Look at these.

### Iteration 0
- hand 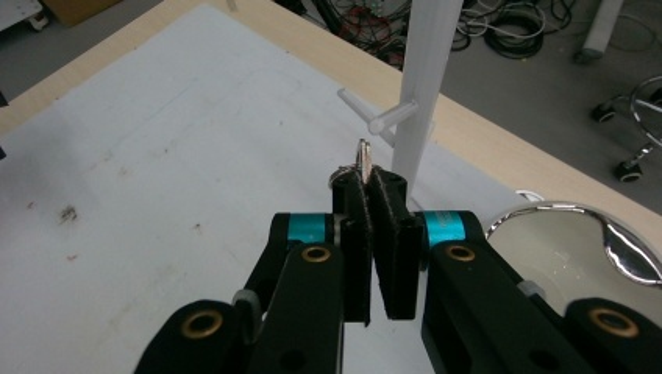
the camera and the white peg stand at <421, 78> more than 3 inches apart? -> Yes

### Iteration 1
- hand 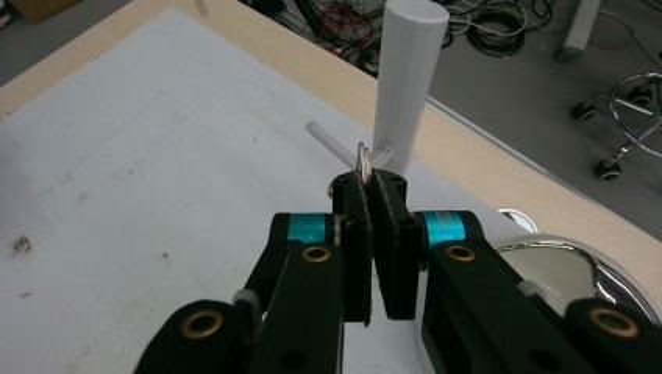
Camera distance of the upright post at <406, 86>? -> 5.0 inches
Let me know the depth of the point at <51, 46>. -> 60.5 inches
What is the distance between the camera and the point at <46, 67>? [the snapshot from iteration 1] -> 19.3 inches
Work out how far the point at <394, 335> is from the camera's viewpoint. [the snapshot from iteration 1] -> 11.7 inches
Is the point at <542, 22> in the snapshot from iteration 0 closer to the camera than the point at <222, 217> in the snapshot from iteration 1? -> No
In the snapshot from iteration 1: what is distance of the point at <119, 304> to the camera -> 12.6 inches
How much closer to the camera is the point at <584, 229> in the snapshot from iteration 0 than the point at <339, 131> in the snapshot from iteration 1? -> 6.3 inches
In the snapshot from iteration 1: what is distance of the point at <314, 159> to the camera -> 14.8 inches
